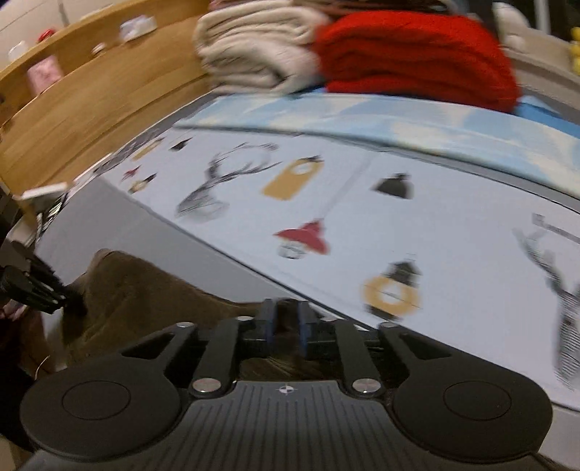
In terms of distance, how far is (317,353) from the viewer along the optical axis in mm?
88

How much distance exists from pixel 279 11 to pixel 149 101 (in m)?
0.665

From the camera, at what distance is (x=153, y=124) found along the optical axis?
3.332 feet

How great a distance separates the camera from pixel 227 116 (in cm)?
80.3

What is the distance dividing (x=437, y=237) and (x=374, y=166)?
186 mm

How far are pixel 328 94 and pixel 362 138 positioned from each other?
1.088 feet

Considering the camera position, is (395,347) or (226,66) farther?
(226,66)

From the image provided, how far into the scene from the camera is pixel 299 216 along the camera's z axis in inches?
15.74

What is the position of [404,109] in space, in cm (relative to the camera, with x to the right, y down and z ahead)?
(29.0, -32.3, 56.6)

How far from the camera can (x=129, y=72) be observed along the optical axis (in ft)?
2.741

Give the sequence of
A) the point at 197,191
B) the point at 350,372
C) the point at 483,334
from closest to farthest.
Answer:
the point at 350,372 → the point at 483,334 → the point at 197,191

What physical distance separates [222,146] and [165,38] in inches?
31.31

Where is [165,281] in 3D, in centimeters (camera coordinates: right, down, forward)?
(-15.3, 5.1, 31.9)

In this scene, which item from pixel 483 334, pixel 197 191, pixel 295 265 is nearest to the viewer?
pixel 483 334

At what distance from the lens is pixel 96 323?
0.989ft

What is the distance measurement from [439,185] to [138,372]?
43.8 cm

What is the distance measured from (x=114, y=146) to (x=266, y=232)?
0.960 m

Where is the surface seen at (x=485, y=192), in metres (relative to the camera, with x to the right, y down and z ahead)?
(0.311, -0.076, 0.335)

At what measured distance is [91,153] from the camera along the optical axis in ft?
2.847

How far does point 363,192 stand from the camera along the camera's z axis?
1.322ft

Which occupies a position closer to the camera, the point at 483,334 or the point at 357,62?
the point at 483,334

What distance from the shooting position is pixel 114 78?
0.803 meters

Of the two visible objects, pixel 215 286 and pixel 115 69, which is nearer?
pixel 215 286
